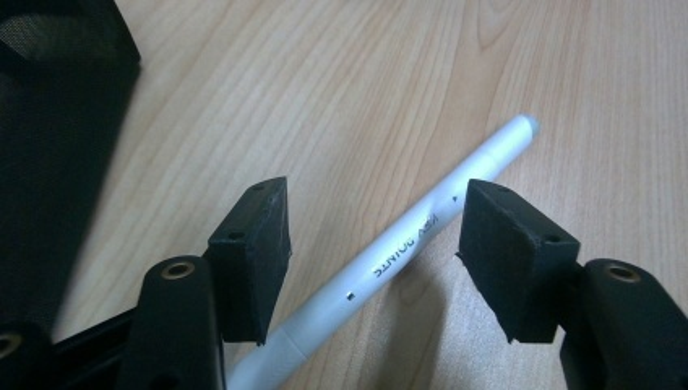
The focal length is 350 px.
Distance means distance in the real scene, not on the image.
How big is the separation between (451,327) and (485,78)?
11.0 centimetres

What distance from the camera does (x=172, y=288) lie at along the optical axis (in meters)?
0.063

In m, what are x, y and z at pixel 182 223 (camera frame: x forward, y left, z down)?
(0.123, 0.056, 0.010)

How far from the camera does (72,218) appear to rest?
0.120m

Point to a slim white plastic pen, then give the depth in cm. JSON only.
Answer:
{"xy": [406, 244], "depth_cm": 11.7}

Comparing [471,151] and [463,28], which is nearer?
[471,151]

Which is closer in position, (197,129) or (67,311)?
(67,311)

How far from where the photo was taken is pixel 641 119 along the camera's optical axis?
0.152 m

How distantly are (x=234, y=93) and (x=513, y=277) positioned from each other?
0.127 metres

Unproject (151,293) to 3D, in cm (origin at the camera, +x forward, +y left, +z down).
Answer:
(6.2, 3.4, 1.7)

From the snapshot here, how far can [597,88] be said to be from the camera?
0.521 feet

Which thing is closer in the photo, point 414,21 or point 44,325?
point 44,325

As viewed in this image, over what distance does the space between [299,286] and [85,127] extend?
0.098 metres

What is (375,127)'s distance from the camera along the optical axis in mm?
144

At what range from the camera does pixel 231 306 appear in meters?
0.073

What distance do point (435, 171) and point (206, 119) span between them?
94 mm

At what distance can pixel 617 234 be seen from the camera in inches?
4.97

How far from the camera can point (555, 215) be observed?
0.129 meters
